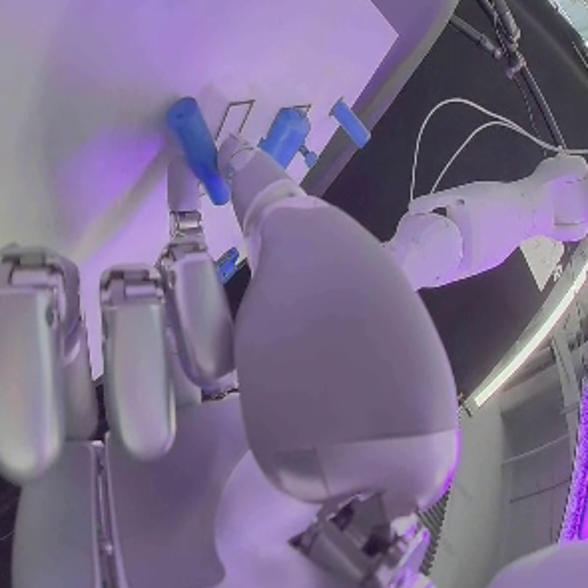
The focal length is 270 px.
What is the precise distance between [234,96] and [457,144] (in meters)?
0.77

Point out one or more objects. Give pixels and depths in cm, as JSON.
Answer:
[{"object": "blue block", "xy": [288, 134], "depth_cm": 13.6}]

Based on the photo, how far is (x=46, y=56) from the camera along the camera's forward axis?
3.6cm

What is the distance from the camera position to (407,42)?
0.32 m

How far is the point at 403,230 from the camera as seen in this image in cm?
37.9

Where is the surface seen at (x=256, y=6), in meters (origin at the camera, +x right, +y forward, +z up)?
(-0.011, 0.081, 0.091)

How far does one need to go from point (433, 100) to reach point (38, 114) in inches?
31.87

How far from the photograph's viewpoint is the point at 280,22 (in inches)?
3.89

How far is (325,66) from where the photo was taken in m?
0.17

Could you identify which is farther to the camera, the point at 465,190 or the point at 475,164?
the point at 475,164

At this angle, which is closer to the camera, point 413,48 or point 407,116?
point 413,48

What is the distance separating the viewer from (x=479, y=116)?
58.6 centimetres

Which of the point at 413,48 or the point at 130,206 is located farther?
the point at 413,48

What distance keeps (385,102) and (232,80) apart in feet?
1.89

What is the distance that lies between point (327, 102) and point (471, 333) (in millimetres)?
1112

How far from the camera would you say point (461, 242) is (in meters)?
0.35

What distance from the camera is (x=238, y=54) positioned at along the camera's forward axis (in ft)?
0.31

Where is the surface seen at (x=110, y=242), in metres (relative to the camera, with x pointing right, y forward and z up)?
(-0.095, 0.117, 0.019)
